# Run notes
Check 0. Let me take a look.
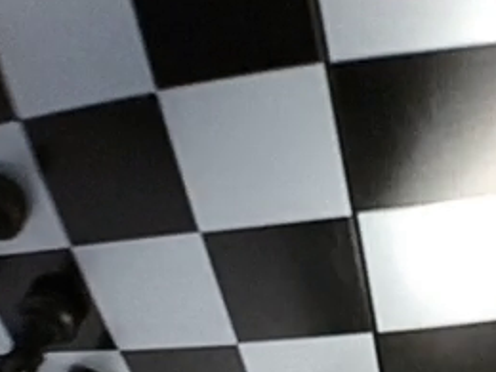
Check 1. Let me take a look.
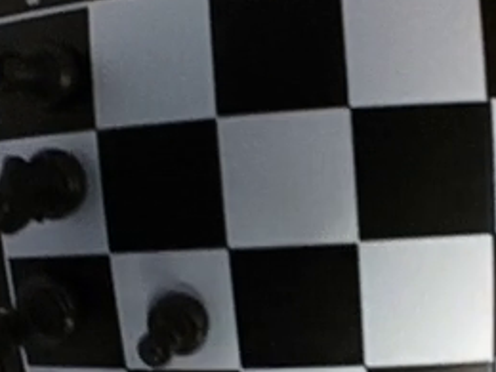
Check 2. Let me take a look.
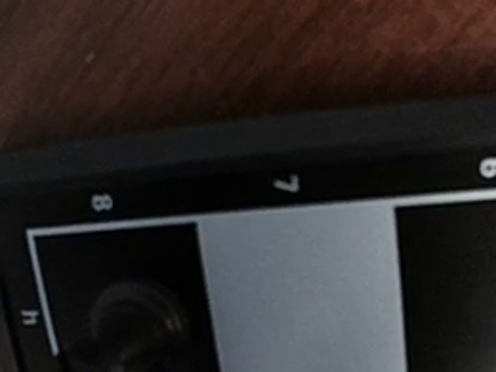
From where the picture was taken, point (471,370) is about 9.7 centimetres away.
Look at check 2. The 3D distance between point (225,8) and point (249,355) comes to 6.1 centimetres.
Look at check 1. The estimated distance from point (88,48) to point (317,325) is 9.0 centimetres.
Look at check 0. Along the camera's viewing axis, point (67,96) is 12.4 centimetres out.
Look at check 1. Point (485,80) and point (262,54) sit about 5.2 centimetres from each other.
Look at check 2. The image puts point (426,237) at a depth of 9.5 centimetres.
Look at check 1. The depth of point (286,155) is 15.0 centimetres.
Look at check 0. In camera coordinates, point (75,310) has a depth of 14.9 centimetres.
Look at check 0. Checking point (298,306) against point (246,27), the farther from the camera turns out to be point (298,306).
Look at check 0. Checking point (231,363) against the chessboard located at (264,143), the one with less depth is the chessboard located at (264,143).
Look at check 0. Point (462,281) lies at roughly 12.9 centimetres from the camera.
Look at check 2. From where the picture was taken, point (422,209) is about 9.5 centimetres away.
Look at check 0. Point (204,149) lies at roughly 12.4 centimetres from the camera.
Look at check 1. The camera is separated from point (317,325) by 15.4 centimetres.
